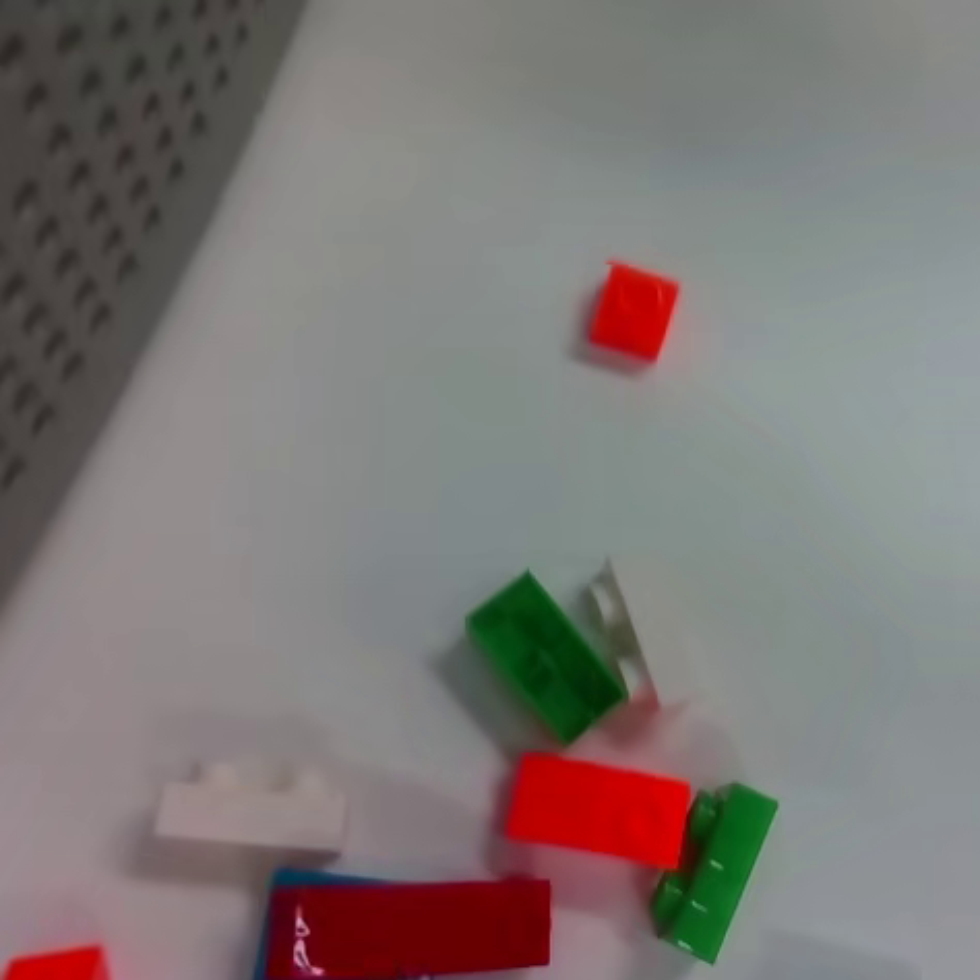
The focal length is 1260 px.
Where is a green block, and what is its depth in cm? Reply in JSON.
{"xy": [714, 867], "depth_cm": 23.3}
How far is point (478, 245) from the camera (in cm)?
27.5
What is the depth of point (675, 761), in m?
0.252
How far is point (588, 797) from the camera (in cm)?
23.4
